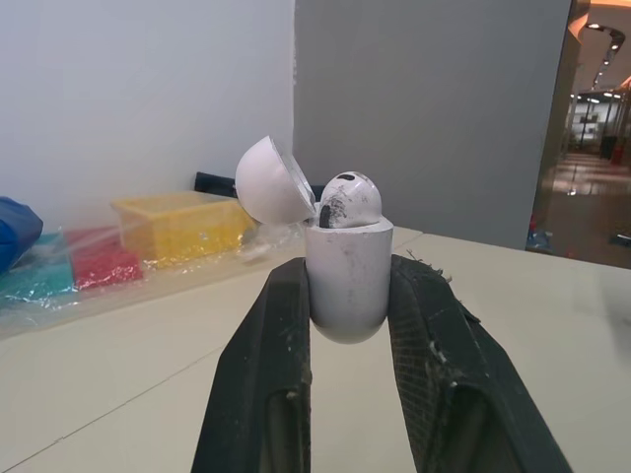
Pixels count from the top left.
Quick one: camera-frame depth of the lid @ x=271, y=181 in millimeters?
Approx. 83 millimetres.
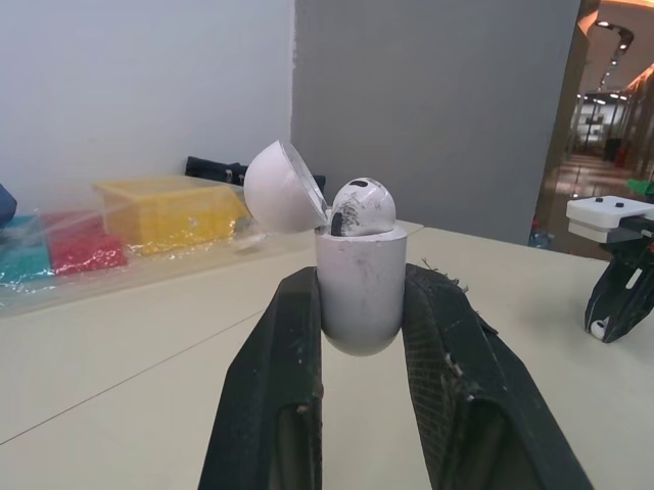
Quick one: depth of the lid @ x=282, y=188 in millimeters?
Approx. 82 millimetres.
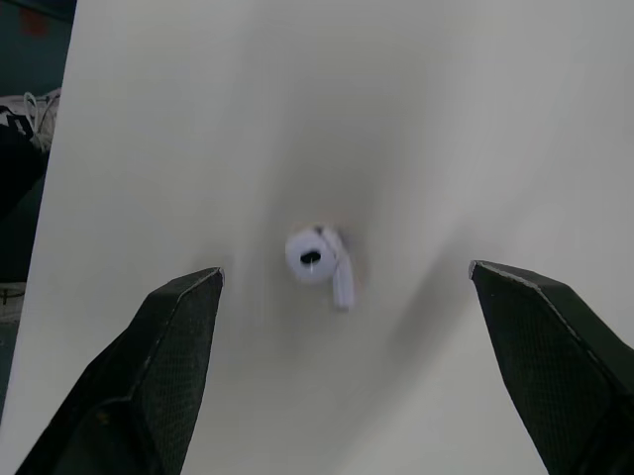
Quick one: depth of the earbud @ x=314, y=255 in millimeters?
Approx. 121 millimetres.
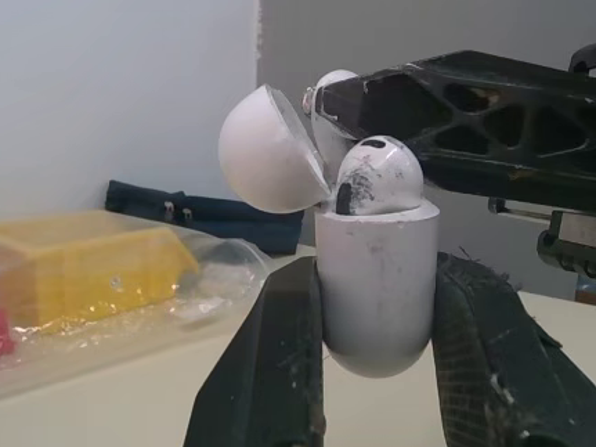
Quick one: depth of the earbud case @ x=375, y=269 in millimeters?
Approx. 79 millimetres.
